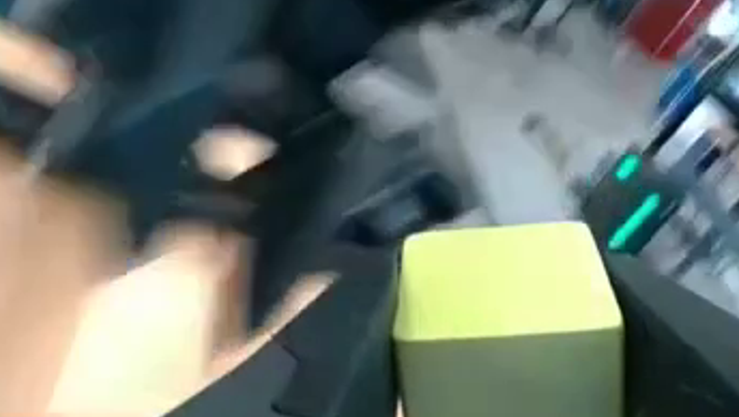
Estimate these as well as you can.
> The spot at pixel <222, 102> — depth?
I'd estimate 17.4 cm.
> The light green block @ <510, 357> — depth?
I'd estimate 8.7 cm.
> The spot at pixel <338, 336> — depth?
I'd estimate 7.9 cm.
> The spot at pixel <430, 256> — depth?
I'd estimate 10.4 cm.
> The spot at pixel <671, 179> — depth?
I'd estimate 363.2 cm.
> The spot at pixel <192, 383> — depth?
I'd estimate 54.1 cm.
